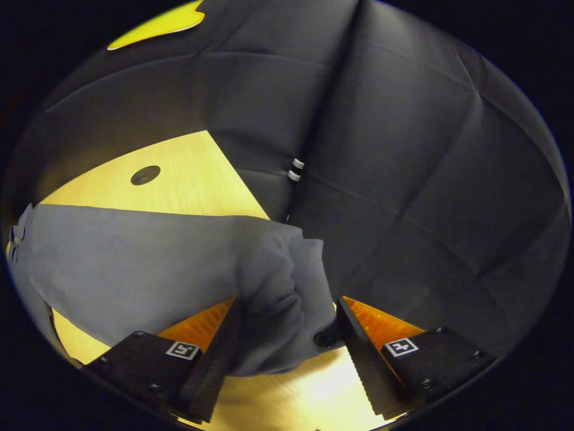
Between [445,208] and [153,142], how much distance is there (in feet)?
2.025

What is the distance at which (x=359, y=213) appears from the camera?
1.287 feet

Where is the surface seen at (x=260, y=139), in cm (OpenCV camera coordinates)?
(-5.9, -19.4, 39.6)

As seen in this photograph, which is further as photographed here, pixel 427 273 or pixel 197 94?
pixel 427 273

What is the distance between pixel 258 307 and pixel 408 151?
14.05 inches

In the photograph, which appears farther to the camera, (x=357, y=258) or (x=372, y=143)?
(x=357, y=258)

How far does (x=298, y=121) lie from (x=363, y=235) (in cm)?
32.7

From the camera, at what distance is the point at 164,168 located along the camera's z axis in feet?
0.799

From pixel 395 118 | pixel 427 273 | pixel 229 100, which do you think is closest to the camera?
pixel 395 118

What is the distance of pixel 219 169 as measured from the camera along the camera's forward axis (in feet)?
0.825

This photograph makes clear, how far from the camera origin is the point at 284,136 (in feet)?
1.317

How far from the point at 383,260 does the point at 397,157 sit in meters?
0.274

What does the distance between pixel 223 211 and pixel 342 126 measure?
28.4cm

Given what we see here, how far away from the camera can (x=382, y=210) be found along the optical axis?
36.3 cm

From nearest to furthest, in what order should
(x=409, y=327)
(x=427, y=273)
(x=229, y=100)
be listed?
(x=409, y=327)
(x=229, y=100)
(x=427, y=273)

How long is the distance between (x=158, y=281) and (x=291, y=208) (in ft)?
1.387

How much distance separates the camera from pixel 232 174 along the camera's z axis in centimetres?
24.8

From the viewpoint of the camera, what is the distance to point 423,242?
0.337 metres

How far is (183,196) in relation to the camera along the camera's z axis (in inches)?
8.15

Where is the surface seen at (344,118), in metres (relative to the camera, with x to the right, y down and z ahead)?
(0.109, -0.209, 0.308)

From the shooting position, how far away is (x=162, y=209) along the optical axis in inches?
7.45

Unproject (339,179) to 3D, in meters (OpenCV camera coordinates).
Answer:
(0.109, -0.084, 0.379)

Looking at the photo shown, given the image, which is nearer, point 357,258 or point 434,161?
point 434,161
